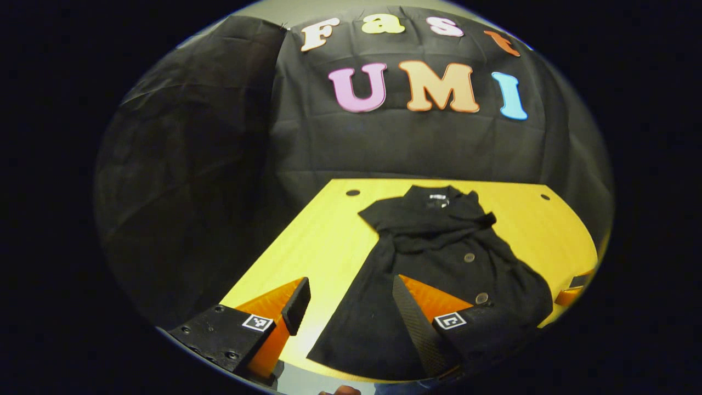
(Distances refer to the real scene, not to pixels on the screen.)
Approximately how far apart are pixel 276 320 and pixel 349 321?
7.27 inches

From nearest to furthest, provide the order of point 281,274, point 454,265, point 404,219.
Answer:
point 454,265 → point 281,274 → point 404,219

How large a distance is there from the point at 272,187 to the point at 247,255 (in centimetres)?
44.9

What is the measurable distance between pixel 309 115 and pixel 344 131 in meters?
0.227

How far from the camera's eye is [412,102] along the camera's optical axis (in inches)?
25.03

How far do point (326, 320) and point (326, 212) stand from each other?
0.339 m

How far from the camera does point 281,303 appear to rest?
0.083 meters

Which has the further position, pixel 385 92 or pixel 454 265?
pixel 385 92

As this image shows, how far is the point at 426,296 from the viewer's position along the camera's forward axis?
0.090 metres

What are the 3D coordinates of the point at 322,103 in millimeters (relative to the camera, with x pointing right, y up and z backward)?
(-146, 562, -766)

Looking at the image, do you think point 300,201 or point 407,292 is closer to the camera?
point 407,292

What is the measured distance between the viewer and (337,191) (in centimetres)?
62.4

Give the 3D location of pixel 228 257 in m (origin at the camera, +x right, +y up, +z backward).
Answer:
(-0.462, -0.246, -0.504)

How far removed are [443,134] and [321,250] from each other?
0.738 metres

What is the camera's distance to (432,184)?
2.038ft

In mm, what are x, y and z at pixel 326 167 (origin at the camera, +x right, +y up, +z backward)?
(-134, 196, -916)

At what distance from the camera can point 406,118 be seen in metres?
0.687

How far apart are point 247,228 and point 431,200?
718 mm

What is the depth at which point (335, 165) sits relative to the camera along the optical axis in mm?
900

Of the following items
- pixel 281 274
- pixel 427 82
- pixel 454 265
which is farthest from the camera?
pixel 427 82

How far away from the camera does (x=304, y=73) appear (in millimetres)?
708

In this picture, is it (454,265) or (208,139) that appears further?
(208,139)

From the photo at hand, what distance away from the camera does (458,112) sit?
1.912 feet
